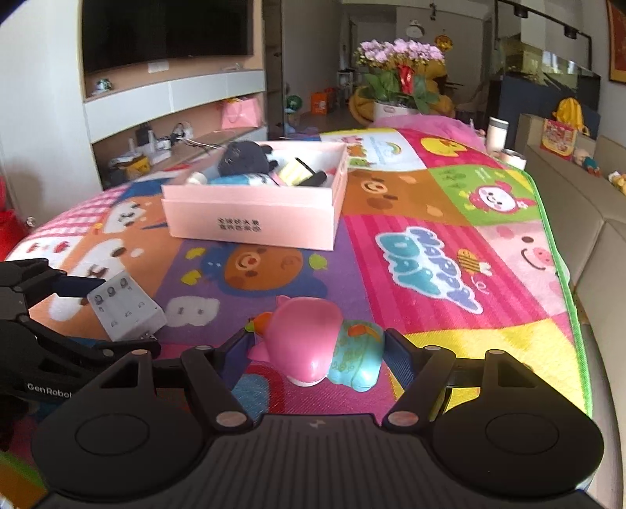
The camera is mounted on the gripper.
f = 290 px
Measured from the camera, the surface at [99, 111] is 35.2 inches away.
In this image, the depth of the surface at [175, 259] is roughly 11.5 inches.
Out of the surface at [448, 168] and the surface at [225, 280], closest to the camera is the surface at [225, 280].
Of the surface at [247, 40] and the surface at [421, 320], the camera is closer to the surface at [421, 320].
The depth of the surface at [551, 295] is 10.1 inches.
